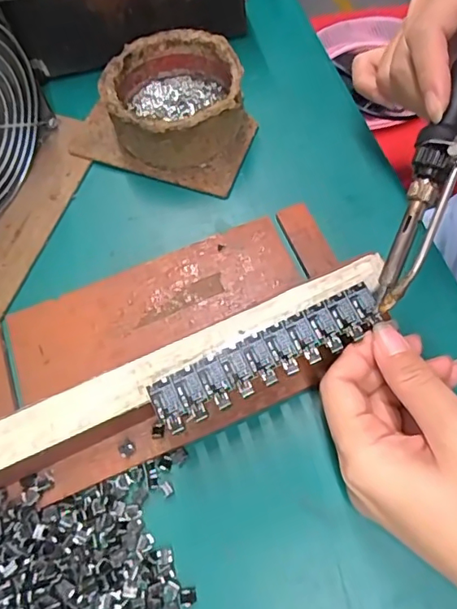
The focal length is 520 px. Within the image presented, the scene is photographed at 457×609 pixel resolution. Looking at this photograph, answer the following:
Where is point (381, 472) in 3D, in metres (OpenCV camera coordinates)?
(0.057, 0.061, 0.198)

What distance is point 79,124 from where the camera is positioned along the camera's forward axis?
0.341m

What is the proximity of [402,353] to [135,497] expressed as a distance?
0.453 feet

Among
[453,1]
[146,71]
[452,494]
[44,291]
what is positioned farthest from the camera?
[146,71]

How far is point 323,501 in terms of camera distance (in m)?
0.251

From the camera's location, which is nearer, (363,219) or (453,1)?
(453,1)

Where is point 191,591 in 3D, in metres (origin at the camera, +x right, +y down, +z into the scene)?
(-0.015, 0.121, 0.240)

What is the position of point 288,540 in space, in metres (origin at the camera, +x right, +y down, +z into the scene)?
(0.027, 0.104, 0.247)

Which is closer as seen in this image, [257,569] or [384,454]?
[384,454]

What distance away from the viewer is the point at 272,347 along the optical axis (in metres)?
0.237

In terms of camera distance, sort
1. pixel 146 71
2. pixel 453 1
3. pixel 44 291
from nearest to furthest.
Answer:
pixel 453 1 < pixel 44 291 < pixel 146 71

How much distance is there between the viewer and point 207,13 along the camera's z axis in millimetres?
340

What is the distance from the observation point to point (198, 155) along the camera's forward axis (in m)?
0.316

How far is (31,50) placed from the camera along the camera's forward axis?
33.3 centimetres

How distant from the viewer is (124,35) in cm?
34.1

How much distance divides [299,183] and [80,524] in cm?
21.4

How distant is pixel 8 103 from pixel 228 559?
26.1 cm

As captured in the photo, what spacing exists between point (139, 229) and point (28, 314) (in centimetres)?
7.7

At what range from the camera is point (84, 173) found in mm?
328

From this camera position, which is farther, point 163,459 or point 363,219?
point 363,219

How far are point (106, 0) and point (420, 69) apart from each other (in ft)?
0.674

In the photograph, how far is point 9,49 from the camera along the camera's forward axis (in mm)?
274

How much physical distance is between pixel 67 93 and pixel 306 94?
174 mm
